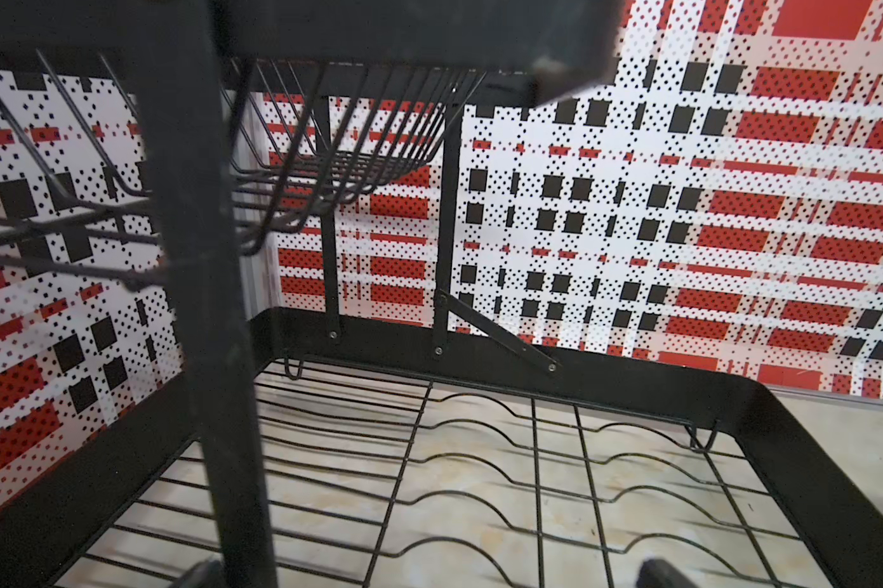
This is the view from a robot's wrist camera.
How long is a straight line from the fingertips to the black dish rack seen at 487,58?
3.7 in
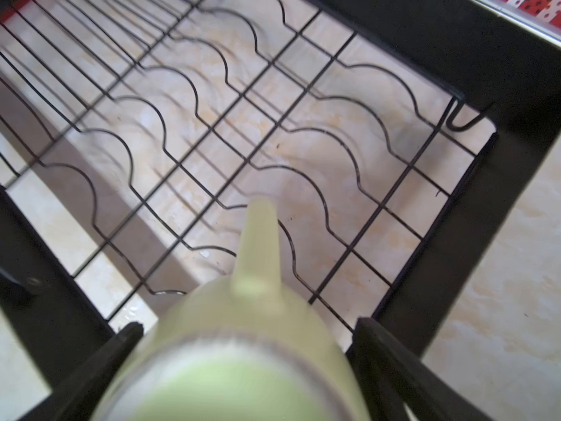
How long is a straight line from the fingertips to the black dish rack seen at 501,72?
8.4 in
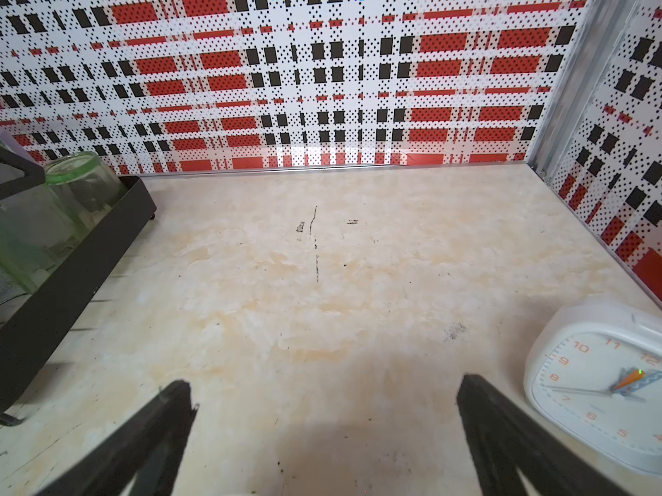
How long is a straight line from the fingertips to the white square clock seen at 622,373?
8.4 in
